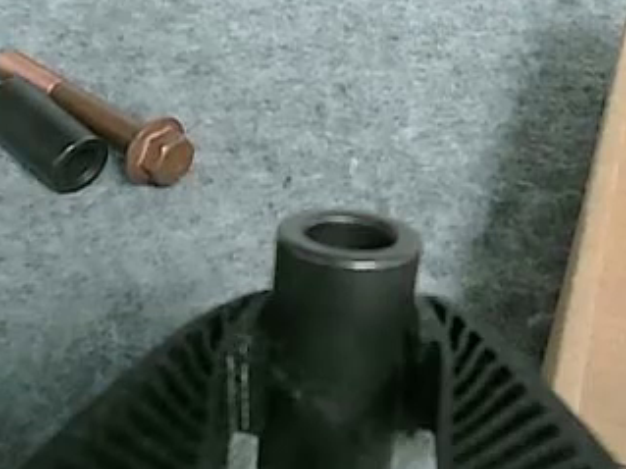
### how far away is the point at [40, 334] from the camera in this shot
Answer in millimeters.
~217 millimeters

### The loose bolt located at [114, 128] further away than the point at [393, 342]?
yes

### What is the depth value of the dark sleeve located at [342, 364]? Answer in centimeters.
~11.7 centimeters

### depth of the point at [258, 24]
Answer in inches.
~11.4 inches

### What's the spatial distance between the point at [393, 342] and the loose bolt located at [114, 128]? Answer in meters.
~0.147 meters

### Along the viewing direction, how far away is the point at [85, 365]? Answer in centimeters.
~21.2 centimeters

